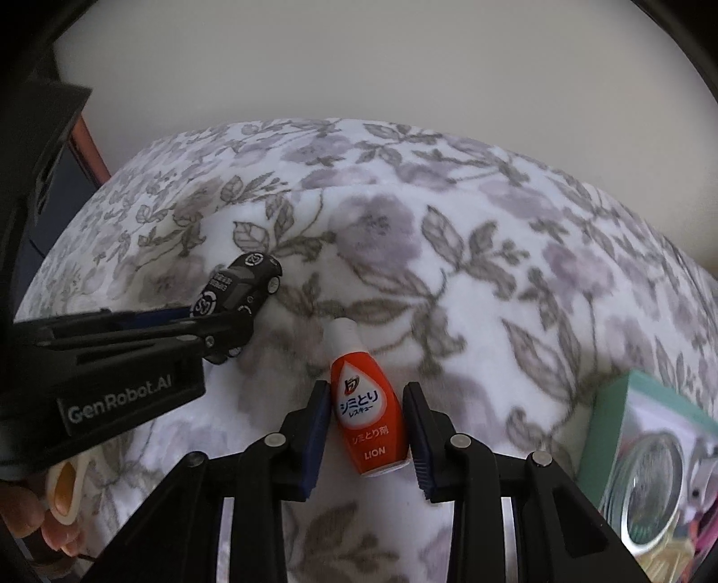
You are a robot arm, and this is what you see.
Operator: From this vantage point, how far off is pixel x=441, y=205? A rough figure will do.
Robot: 190 mm
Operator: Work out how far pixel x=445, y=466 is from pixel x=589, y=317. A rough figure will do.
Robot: 148 mm
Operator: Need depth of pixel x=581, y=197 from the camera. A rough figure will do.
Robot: 196 mm
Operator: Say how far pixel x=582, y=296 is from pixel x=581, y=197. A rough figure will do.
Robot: 138 mm
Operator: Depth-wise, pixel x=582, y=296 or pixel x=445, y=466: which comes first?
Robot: pixel x=445, y=466
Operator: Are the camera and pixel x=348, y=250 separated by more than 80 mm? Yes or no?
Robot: yes
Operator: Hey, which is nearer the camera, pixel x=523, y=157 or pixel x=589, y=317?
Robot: pixel x=589, y=317
